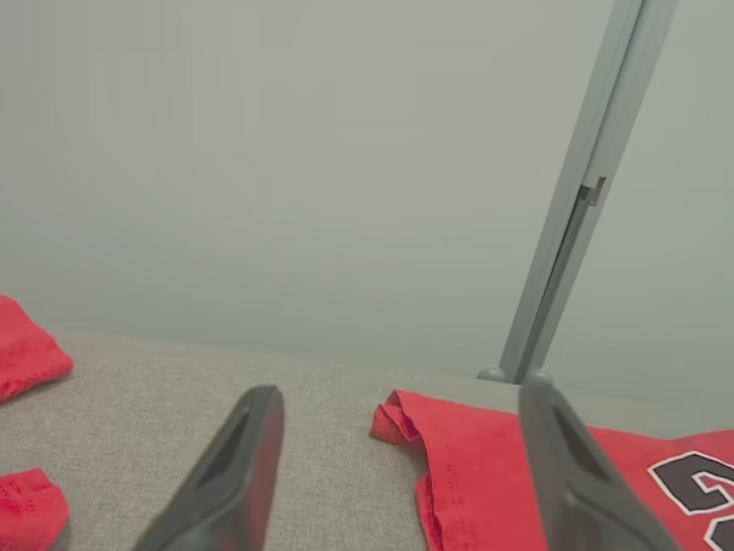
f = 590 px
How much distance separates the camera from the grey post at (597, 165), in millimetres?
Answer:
approx. 691 mm
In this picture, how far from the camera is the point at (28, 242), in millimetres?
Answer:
approx. 658 mm
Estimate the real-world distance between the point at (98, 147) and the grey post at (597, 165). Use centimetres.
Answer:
approx. 53.5 cm
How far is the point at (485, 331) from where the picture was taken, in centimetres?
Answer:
approx. 73.9 cm
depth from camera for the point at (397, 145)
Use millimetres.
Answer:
approx. 655 mm
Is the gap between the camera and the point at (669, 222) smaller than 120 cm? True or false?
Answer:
true
